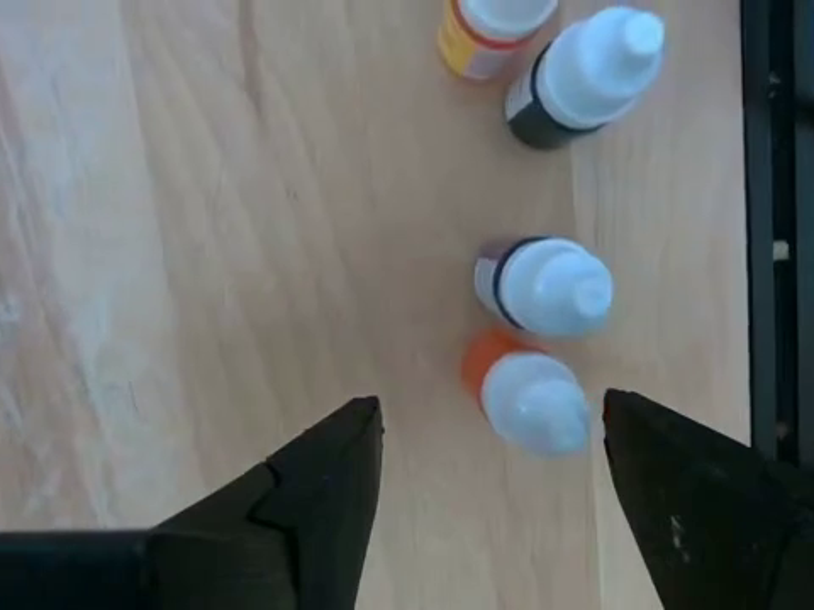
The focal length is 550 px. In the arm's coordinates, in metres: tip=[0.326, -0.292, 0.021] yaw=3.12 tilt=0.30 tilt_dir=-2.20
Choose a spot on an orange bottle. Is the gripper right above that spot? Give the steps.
Orange bottle: pixel (531, 399)
Spot straight below the gripper: (489, 407)
Offset right in the image ≈ 0.002 m
Offset up in the image ≈ 0.006 m
Image right, in the arm's axes = (cos(yaw), sin(yaw)) = (cos(3.12), sin(3.12)) = (-1.000, 0.022)
Image up, in the arm's axes = (-sin(yaw), cos(yaw)) = (-0.022, -1.000)
Move = offset right · image right + offset up · image up = 0.002 · (-1.000, 0.022) + 0.006 · (-0.022, -1.000) = (-0.002, -0.006) m
Target = tip + move = (0.326, -0.292) + (-0.002, -0.006) = (0.324, -0.298) m
Distance to move = √((-0.002)² + (-0.006)²) = 0.006 m
Lined up (within 0.02 m)? 0.006 < 0.02, so yes
